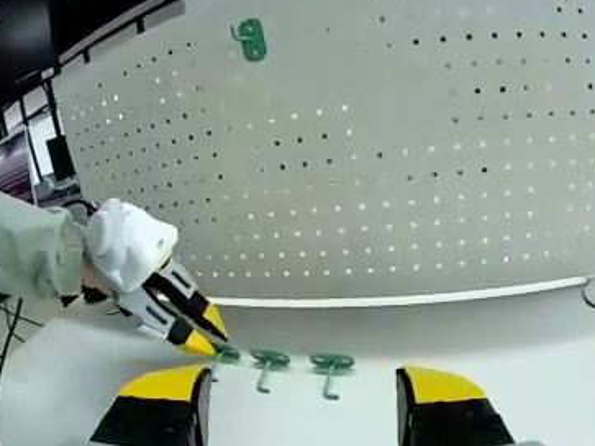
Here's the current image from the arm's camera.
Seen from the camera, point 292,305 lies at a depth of 17.1 inches.
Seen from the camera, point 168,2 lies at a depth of 124.7 inches.
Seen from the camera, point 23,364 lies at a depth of 14.9 inches.
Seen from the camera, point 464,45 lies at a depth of 10.2 inches.
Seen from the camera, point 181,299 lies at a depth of 13.8 inches.
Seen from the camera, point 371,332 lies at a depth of 14.1 inches.
